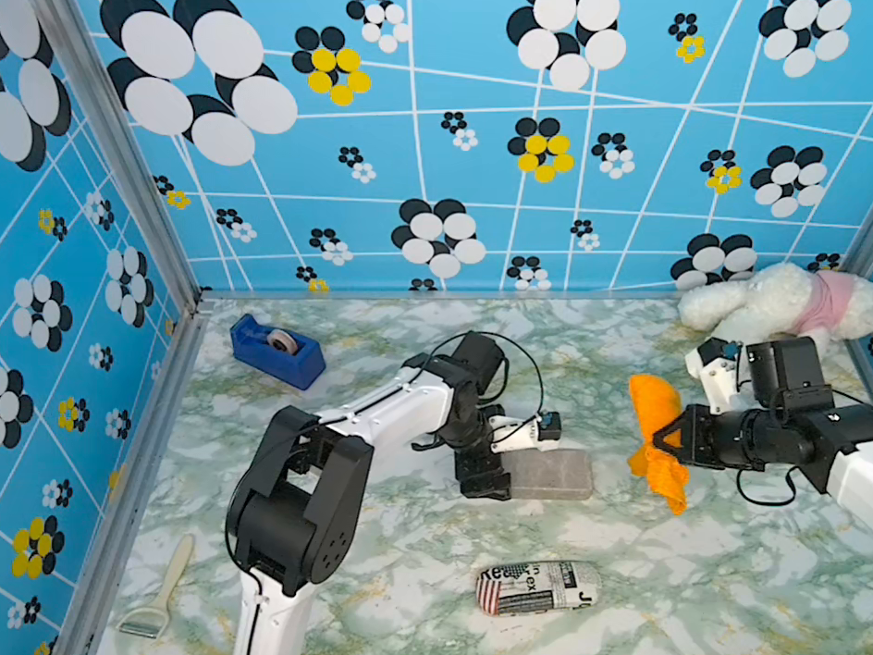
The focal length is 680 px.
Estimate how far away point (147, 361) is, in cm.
114.9
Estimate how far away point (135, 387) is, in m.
1.12
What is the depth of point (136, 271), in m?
1.11
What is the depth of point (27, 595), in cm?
84.3
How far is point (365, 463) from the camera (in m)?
0.57
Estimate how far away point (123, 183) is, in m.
1.04
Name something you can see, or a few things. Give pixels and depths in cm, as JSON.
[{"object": "newspaper print eyeglass case", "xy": [515, 587], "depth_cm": 86.1}, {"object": "blue tape dispenser", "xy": [297, 362], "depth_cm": 106.3}]
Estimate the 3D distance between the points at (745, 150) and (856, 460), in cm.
64.2
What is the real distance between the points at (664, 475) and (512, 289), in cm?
54.5
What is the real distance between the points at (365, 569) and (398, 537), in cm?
6.1
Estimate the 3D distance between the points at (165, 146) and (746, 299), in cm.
95.1
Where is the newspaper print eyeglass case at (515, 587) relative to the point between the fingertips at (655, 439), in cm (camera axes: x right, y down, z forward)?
-17.2, 18.8, 1.8
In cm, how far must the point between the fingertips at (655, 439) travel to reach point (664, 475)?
4.5
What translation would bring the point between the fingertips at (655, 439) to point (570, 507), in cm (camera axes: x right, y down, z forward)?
-8.7, 11.1, 12.5
